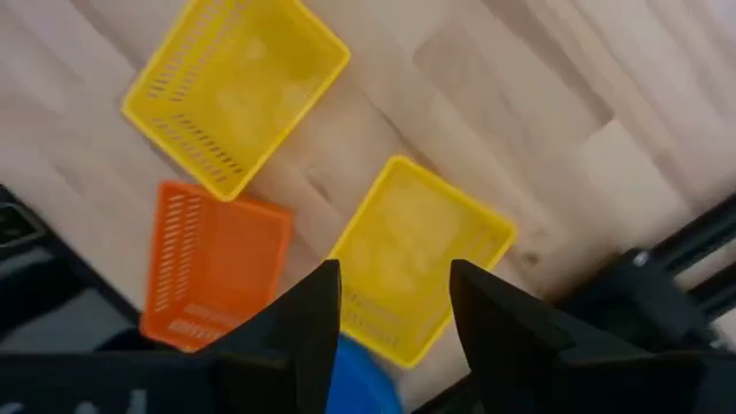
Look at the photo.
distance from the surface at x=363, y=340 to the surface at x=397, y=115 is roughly 197 mm
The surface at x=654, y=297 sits 307 mm from the camera.
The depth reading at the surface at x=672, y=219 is 324 mm.
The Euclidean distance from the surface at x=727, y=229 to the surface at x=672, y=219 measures 37 mm.
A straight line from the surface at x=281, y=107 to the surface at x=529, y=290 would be 286 mm long.
